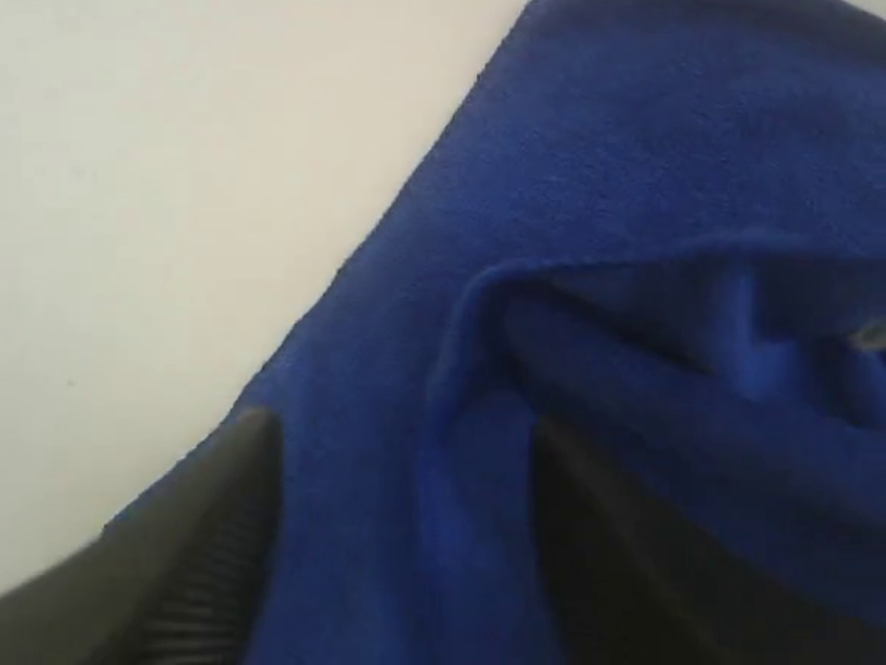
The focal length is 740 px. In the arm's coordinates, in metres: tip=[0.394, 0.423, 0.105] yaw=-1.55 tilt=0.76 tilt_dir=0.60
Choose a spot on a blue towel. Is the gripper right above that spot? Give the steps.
Blue towel: pixel (634, 247)
Where the gripper would land: (549, 472)
Error right in the picture ~ 0.026 m
Error up in the picture ~ 0.058 m
Picture right, in the arm's axes = (cos(yaw), sin(yaw)) = (cos(-1.55), sin(-1.55)) = (0.021, -1.000)
Picture up, in the arm's axes = (-sin(yaw), cos(yaw)) = (1.000, 0.021)
Move = error right * picture right + error up * picture up = 0.026 * (0.021, -1.000) + 0.058 * (1.000, 0.021) = (0.059, -0.025) m
Target = tip + move = (0.394, 0.423) + (0.059, -0.025) = (0.453, 0.398) m
Distance to move = sqrt(0.059**2 + (-0.025)**2) = 0.064 m
Lined up (within 0.02 m)? 0.064 >= 0.02, so no
